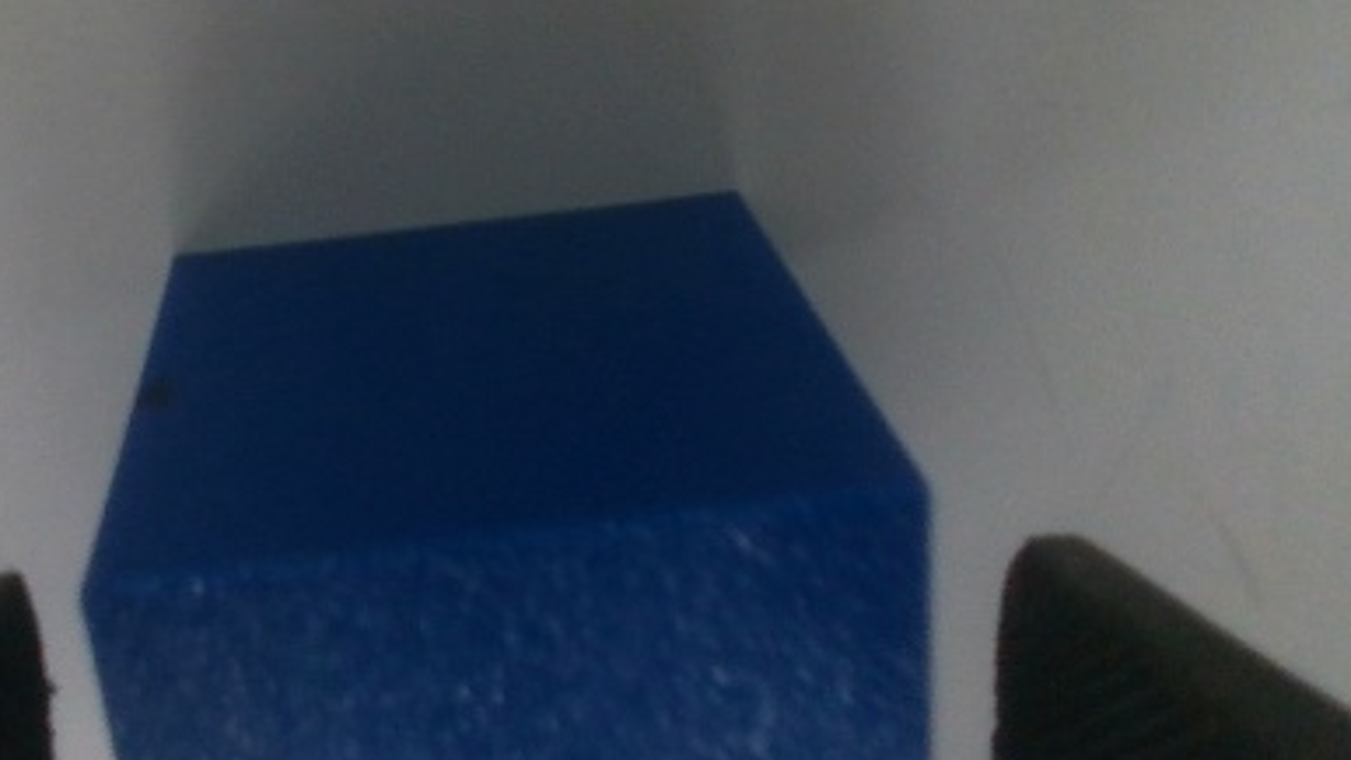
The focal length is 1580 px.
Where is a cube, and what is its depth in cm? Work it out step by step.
Pixel: (505, 523)
Edge pixels: (96, 551), (925, 551)
Size in pixels = 925 - 96 = 829 px
True size: about 4.6 cm
Depth = focal length * true size / size in pixels = 1580 * 4.6 / 829 = 8.8 cm
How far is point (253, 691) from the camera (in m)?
0.087
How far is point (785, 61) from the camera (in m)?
0.130
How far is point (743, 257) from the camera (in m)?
0.123
